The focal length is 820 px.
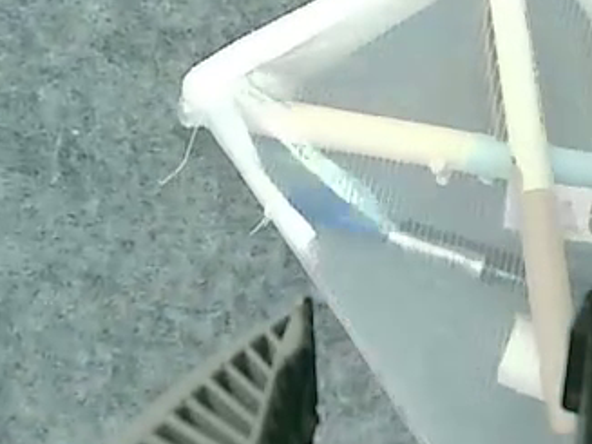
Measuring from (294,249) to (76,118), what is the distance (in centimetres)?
7.3

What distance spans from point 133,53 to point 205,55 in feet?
0.07

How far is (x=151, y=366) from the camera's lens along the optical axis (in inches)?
9.97

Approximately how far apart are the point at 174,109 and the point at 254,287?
0.189 feet

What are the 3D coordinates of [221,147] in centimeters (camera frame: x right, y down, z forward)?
(-2.2, -2.2, 25.0)

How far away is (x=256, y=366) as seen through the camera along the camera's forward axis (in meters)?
0.11

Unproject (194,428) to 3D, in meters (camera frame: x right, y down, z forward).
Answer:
(-0.012, 0.025, 0.102)

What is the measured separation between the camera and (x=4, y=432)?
0.26 meters

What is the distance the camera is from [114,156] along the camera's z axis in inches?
9.86

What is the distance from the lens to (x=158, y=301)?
0.828ft

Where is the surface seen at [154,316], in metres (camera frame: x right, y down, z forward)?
(-0.042, 0.028, 0.252)

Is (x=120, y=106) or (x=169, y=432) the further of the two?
(x=120, y=106)

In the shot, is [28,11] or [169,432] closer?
[169,432]

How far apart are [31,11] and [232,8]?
57 millimetres

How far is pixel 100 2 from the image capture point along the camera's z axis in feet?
0.81

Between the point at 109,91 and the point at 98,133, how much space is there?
0.041ft

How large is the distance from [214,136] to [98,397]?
0.279 feet

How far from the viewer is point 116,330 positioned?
253mm

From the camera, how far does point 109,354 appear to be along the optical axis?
9.97 inches

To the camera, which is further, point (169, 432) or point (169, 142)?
point (169, 142)

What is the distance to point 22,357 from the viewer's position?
254mm
